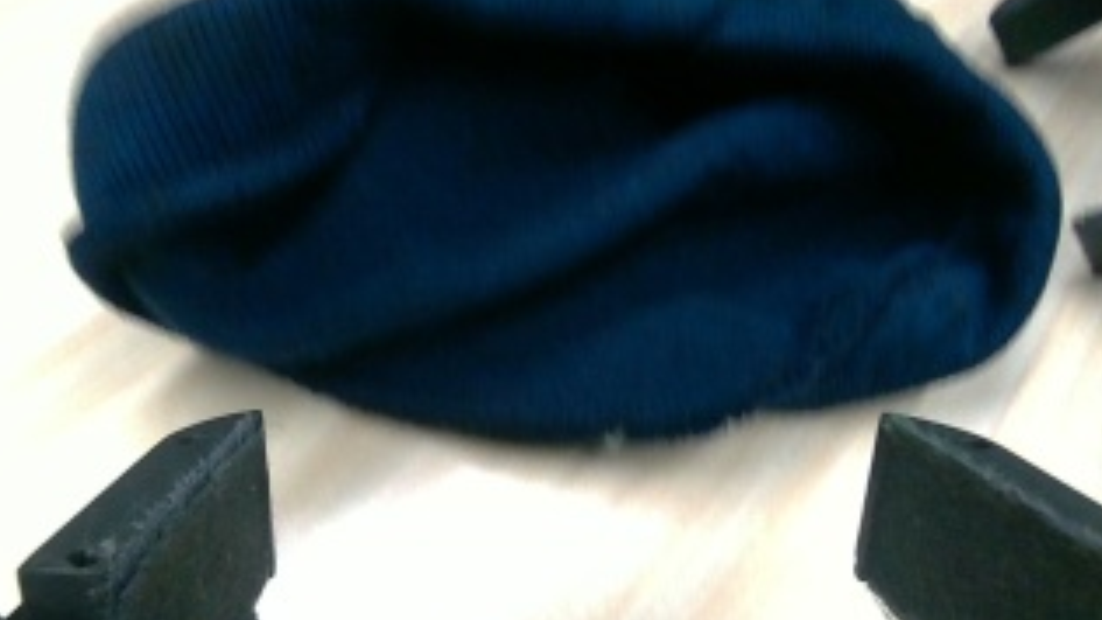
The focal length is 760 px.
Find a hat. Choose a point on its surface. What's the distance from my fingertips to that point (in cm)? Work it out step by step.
Where the fingertips would meet: at (565, 457), depth ≈ 11.4 cm
Hat: at (564, 215), depth ≈ 17.1 cm
Ahead = object depth - fingertip depth = 17.1 - 11.4 = 5.7 cm
Right of the fingertips ≈ 0.5 cm
Down from the fingertips ≈ -5.0 cm
Straight-line distance = √(ahead² + right² + down²) = √(5.7² + 0.5² + (-5.0)²) = 7.6 cm
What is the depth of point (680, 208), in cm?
17.6
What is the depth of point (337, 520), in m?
0.162
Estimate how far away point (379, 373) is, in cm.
17.1
